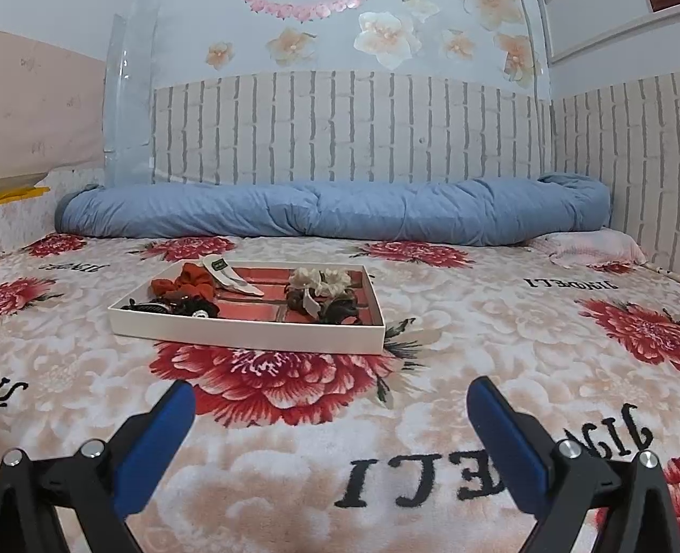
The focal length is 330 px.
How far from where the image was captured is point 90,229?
0.925m

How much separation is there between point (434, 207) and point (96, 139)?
1.438m

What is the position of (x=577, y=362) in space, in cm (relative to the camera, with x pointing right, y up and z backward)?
(28.2, -9.9, -30.7)

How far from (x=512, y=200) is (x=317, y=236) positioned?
1.986 feet

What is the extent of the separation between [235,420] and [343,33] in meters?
1.455

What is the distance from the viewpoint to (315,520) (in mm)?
152

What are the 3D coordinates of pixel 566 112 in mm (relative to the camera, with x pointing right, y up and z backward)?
(1009, 728, -1080)

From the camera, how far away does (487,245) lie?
3.020 feet

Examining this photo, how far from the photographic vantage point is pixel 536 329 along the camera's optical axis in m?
0.391

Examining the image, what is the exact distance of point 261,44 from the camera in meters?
1.137

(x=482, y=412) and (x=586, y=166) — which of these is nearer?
(x=482, y=412)

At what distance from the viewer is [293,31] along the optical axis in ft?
3.682

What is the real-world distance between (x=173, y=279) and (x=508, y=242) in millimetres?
898

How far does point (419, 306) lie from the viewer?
1.581ft

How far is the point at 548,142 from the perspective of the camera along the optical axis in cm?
123.7

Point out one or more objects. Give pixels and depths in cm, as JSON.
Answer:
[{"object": "rolled blue quilt", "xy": [329, 214], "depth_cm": 92.0}, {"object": "red scrunchie", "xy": [183, 282], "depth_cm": 44.9}, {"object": "cream scrunchie", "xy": [318, 279], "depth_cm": 41.5}, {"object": "white clip", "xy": [233, 276], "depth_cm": 52.3}]

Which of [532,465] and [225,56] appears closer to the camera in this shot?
[532,465]

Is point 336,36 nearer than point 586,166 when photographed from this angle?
No
